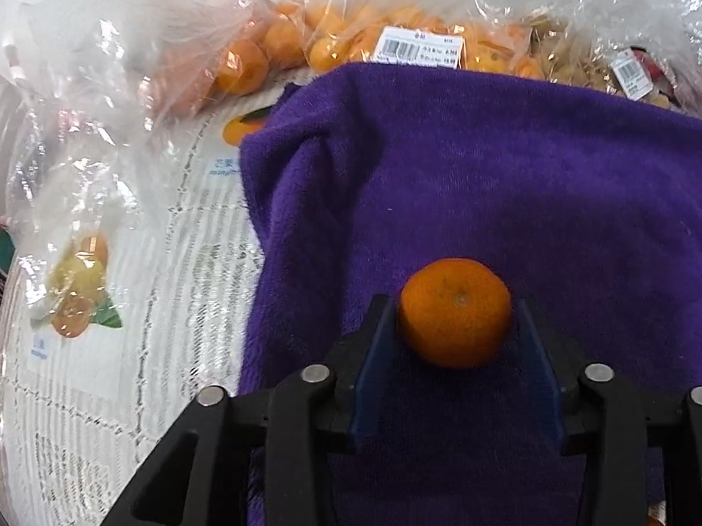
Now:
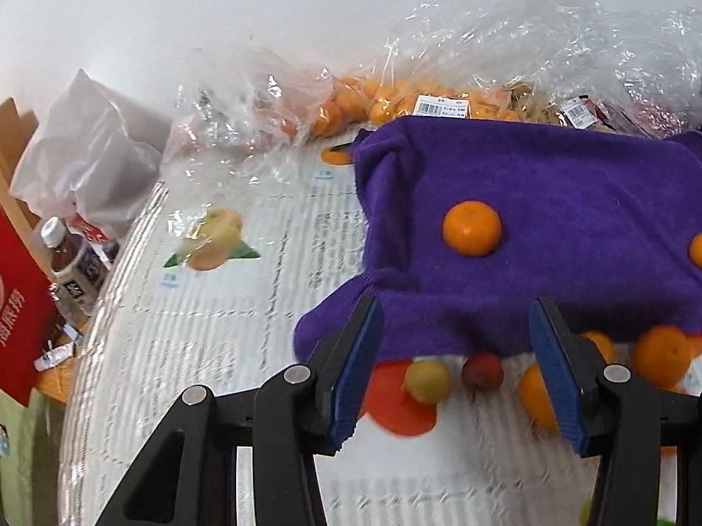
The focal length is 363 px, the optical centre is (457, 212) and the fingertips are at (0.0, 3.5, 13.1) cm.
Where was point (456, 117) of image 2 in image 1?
[441, 66]
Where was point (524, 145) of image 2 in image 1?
[553, 117]
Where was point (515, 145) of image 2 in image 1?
[538, 117]
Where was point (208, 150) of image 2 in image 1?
[64, 138]
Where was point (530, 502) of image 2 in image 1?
out of view
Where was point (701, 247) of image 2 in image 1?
out of view
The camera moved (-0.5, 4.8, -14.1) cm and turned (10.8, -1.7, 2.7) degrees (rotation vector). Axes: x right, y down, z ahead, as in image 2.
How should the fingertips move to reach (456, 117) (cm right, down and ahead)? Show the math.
In image 1: (441, 66)
Lens distortion: too large to triangulate
Depth by eye: about 34.4 cm
Right of the camera: about 0.0 cm
Down from the camera: about -9.2 cm
Offset = (right, down, depth) - fingertips = (0.0, -9.2, 34.4) - (0.0, 3.5, 13.1) = (0.0, -12.7, 21.3) cm
If I closed now, would that point be between the fingertips? no
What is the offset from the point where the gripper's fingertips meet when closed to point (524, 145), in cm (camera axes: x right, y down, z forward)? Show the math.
In image 1: (553, 117)
Lens distortion: small
Corrected for the turn = (553, 117) rotated by (-10.8, 1.7, -2.7) degrees = (558, 182)
Parallax in y = 182 - 145 = 37 px
Pixels from centre = 182 - 212 = -30 px
Depth = (focal length * move down - pixels from centre * move ahead) / parallax = (363 * 4.8 - (-30) * (-14.1)) / 37 = (1742.4 - 423) / 37 = 1319.4 / 37 = 35.7 cm
Right of the camera: about 6.8 cm
Down from the camera: about -6.8 cm
Offset = (right, down, depth) - fingertips = (6.8, -6.8, 35.7) - (0.0, 3.5, 13.1) = (6.8, -10.3, 22.6) cm
If I closed now, would that point be between the fingertips? no
